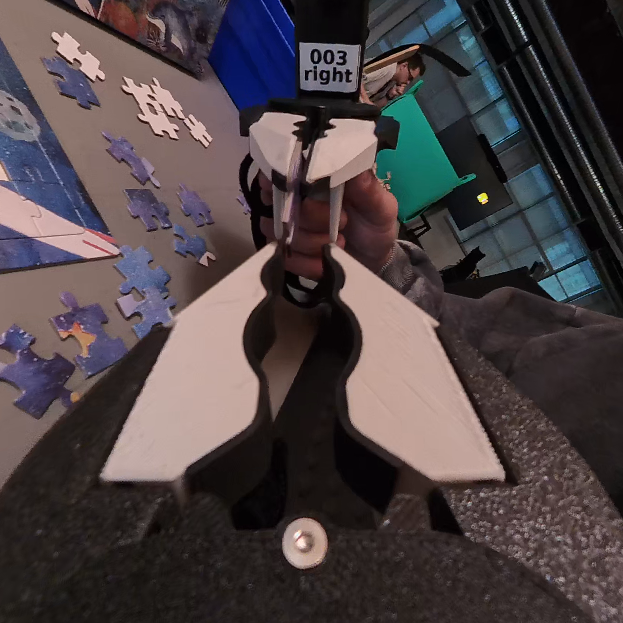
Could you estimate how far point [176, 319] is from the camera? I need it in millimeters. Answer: 97
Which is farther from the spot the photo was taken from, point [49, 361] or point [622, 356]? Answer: point [622, 356]
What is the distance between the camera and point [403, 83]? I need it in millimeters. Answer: 2327
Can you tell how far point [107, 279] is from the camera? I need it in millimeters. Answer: 216
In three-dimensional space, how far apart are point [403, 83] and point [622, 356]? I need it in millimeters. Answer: 2496
